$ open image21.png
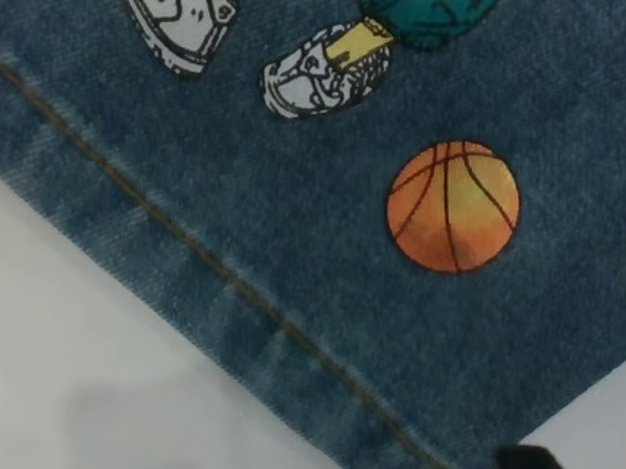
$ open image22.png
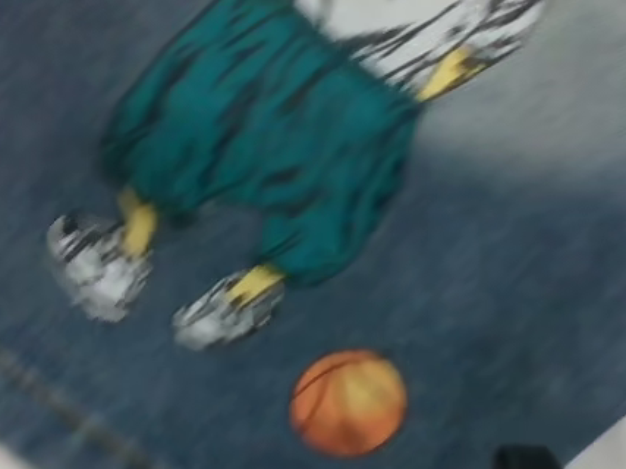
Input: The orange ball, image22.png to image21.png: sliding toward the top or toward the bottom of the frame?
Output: Toward the top.
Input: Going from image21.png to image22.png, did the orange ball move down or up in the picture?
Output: Down.
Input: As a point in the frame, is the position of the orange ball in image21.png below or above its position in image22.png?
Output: Above.
